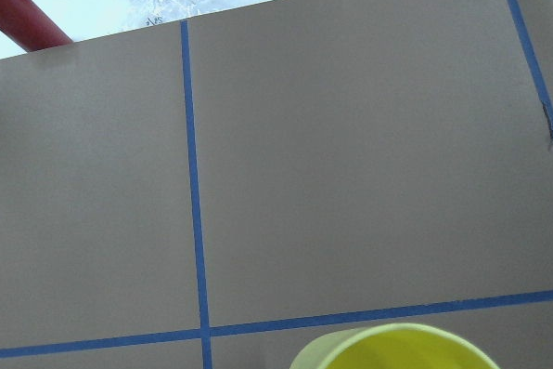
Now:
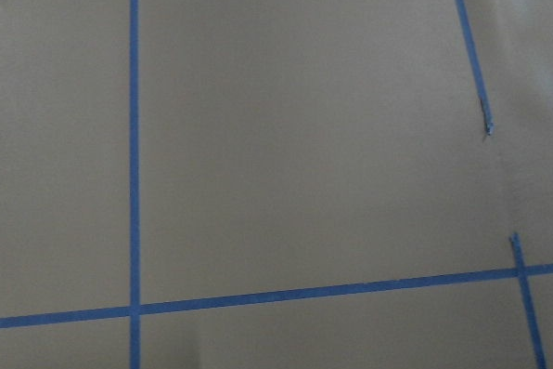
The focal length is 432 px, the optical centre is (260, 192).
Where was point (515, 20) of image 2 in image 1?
out of view
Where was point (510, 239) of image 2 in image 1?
out of view
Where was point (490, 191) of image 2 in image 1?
out of view
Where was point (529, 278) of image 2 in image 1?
out of view
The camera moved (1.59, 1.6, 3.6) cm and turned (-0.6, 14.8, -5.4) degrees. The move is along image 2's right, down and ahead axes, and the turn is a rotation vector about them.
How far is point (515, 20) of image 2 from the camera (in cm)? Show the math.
Same point in image 1: out of view, so can't triangulate
Depth ~ 52.7 cm
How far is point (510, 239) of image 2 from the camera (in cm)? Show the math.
Same point in image 1: out of view, so can't triangulate
Depth ~ 46.7 cm
